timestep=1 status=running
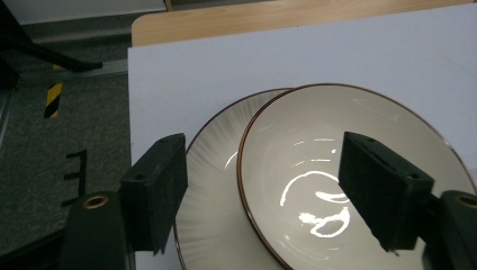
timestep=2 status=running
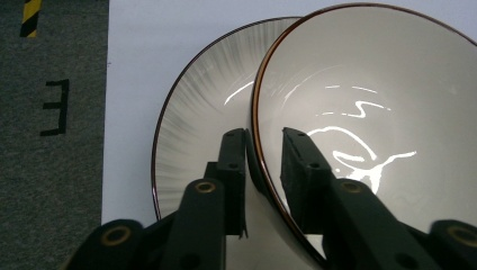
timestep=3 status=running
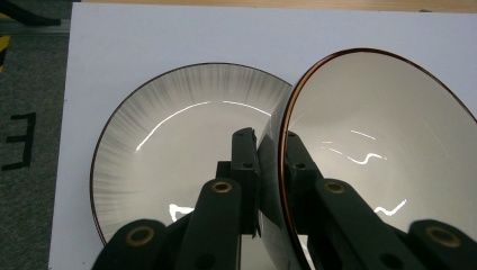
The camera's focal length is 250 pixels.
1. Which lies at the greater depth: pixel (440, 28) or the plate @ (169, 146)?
Pixel (440, 28).
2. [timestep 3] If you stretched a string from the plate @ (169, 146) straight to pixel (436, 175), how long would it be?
17 cm.
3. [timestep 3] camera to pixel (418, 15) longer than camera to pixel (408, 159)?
Yes.
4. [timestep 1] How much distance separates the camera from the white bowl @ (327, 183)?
19 cm.
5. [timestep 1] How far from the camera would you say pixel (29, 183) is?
87 cm.
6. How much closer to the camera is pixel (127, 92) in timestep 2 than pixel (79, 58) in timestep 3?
7 cm.
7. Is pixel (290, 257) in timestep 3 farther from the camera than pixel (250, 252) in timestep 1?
No.
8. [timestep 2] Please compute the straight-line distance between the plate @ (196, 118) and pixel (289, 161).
7 cm.
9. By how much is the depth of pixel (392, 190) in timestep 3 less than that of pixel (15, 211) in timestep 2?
60 cm.
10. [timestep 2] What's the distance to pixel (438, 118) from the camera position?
11 cm.
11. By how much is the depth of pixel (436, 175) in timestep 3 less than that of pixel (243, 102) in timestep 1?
9 cm.
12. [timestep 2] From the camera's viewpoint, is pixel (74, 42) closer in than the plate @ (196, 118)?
No.
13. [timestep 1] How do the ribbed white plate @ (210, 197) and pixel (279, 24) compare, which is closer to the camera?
The ribbed white plate @ (210, 197).
